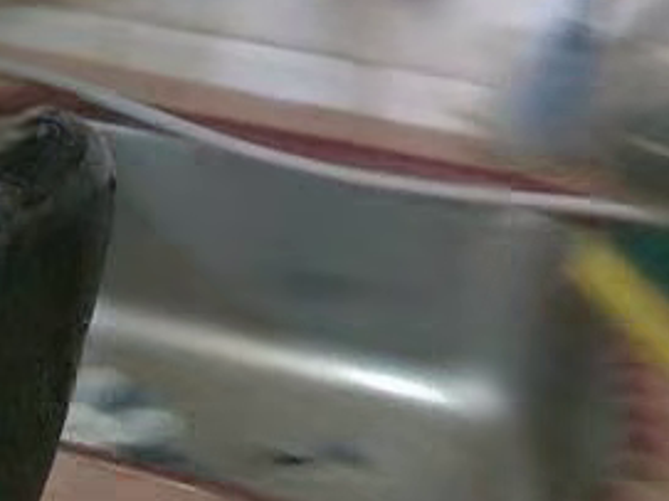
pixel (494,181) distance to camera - 59.1 cm
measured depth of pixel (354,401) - 63.4 cm
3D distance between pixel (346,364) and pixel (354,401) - 2.4 cm
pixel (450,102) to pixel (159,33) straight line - 21.4 cm
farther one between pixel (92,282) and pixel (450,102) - pixel (450,102)
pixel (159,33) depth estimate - 69.7 cm
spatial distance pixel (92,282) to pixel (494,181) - 50.9 cm
